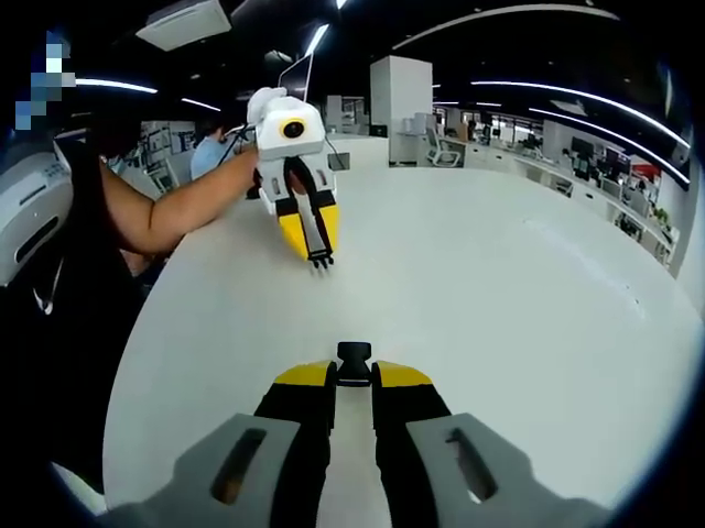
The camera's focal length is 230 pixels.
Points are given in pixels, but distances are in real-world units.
| line length point (x=448, y=147) to point (x=451, y=250) | 130 inches. |
| point (x=451, y=250) distance from lens | 11 inches. |
| point (x=183, y=133) depth estimate | 169 inches. |
| point (x=174, y=128) depth from viewpoint | 157 inches. |
| dist point (x=464, y=304) to point (x=412, y=356) | 3 inches. |
| viewer distance to point (x=396, y=177) | 22 inches. |
